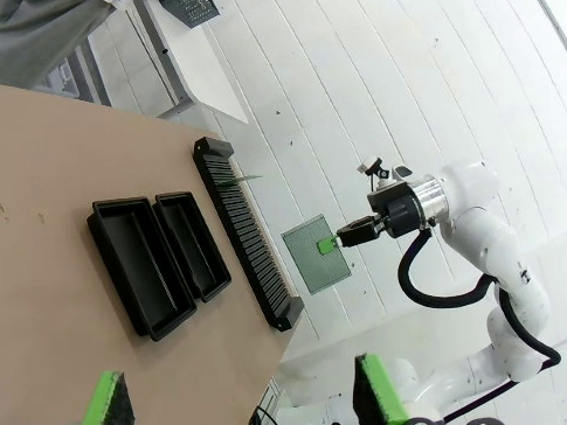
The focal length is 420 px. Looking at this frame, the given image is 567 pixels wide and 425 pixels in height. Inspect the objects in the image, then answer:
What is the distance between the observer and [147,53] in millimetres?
2336

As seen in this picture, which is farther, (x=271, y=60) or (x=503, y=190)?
(x=271, y=60)

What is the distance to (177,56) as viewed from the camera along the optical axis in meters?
1.206

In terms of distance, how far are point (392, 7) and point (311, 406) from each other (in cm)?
190.6

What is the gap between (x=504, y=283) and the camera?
678 mm

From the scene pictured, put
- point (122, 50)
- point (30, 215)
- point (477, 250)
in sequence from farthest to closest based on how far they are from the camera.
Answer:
1. point (122, 50)
2. point (477, 250)
3. point (30, 215)

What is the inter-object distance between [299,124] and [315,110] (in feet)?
0.346

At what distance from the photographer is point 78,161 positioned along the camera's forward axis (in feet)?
1.762

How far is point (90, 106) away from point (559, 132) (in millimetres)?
2109

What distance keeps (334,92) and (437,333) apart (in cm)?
132.1

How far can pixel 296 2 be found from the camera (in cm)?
209.3

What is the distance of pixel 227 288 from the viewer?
81.4 centimetres

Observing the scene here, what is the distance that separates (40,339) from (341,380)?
199.3cm

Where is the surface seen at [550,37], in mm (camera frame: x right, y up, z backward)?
(1416, 939, -1798)

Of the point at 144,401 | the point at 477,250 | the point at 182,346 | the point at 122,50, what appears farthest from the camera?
the point at 122,50

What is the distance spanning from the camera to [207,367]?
616 mm

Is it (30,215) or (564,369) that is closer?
(30,215)

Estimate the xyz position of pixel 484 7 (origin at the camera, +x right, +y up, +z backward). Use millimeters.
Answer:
(1064, 1083, -1874)

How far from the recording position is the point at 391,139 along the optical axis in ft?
6.632

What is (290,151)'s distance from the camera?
213.5 centimetres

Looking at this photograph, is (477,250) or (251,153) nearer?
(477,250)

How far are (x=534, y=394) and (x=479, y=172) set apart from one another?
75.55 inches

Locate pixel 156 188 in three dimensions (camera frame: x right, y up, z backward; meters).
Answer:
(-0.221, 0.044, -0.716)
